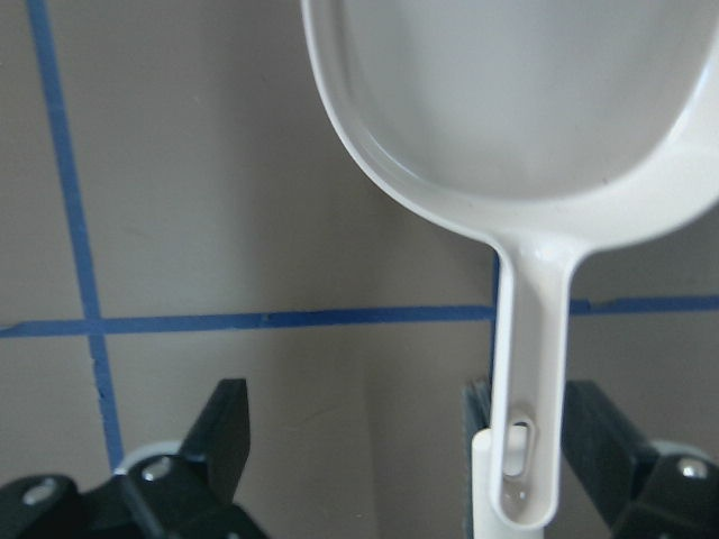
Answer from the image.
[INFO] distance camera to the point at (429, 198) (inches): 11.2
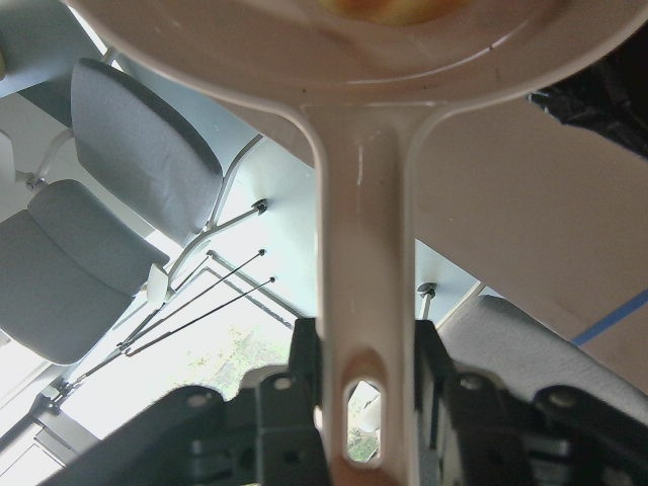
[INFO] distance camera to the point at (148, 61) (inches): 5.3
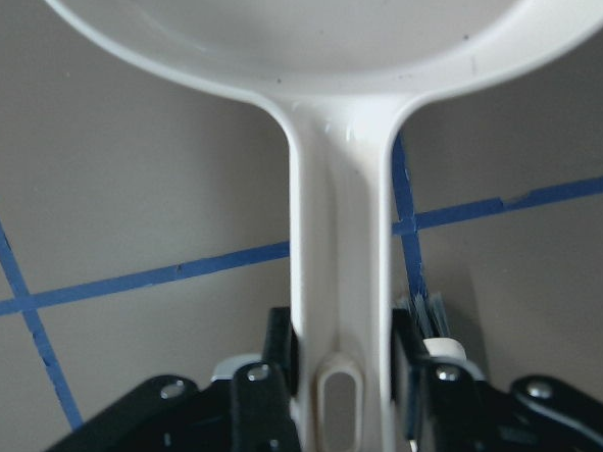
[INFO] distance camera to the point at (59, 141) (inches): 10.3
